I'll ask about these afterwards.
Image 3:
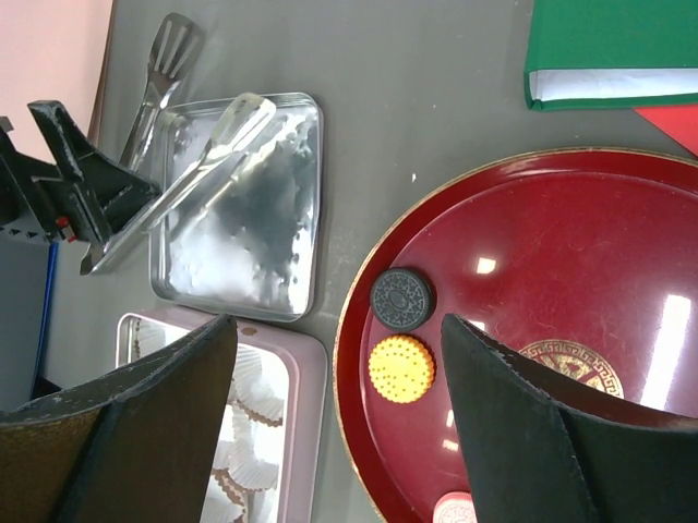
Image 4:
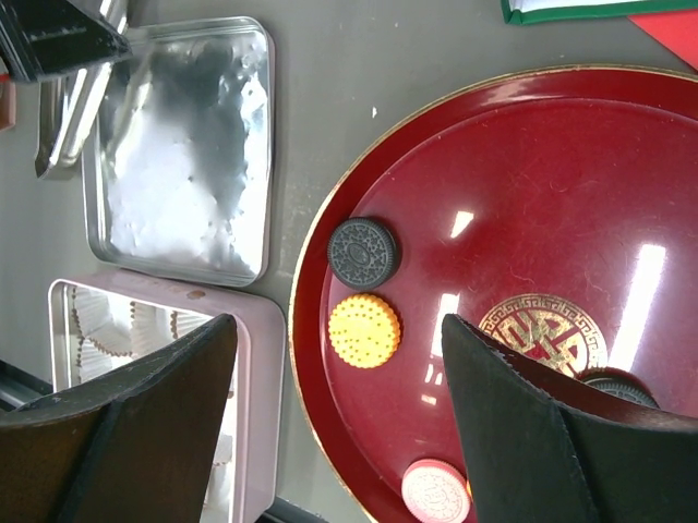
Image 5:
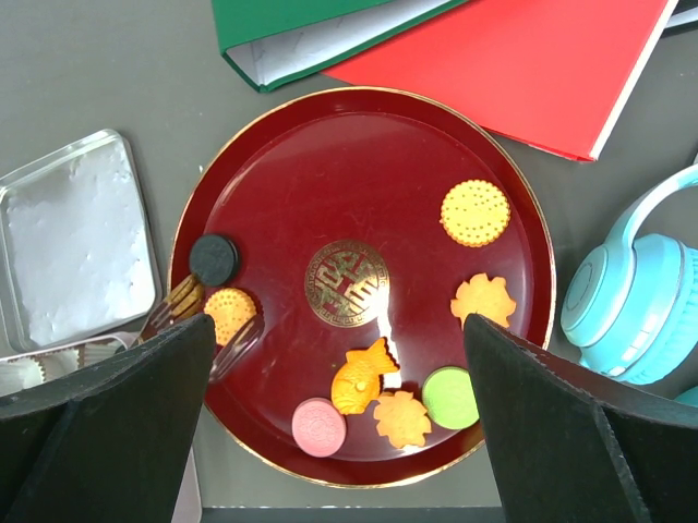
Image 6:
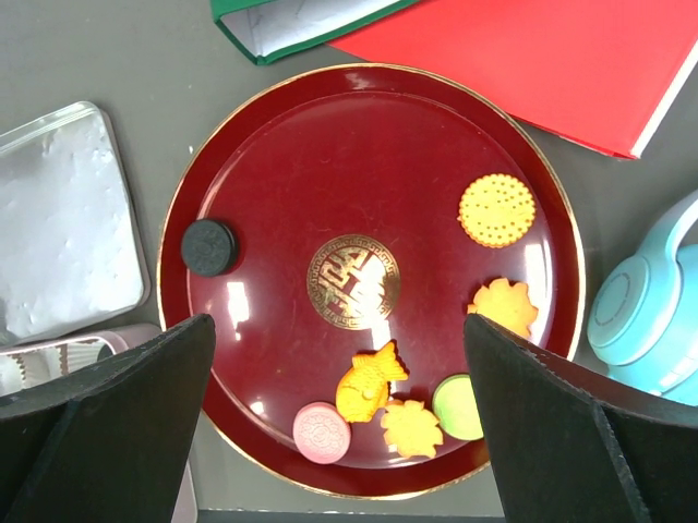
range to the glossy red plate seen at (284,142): 326mm
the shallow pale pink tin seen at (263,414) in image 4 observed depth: 301mm
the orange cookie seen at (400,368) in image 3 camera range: 304mm
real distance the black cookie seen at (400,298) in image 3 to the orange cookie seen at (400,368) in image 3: 51mm
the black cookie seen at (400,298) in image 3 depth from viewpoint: 299mm
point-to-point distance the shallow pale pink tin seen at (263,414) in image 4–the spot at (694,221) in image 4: 278mm
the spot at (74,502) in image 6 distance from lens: 72mm
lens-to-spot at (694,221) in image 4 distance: 206mm
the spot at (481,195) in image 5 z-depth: 307mm
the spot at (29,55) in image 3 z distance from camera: 500mm
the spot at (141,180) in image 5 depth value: 405mm
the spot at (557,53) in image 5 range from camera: 286mm
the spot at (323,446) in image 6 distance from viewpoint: 317mm
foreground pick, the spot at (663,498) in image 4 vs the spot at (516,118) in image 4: the spot at (663,498) in image 4
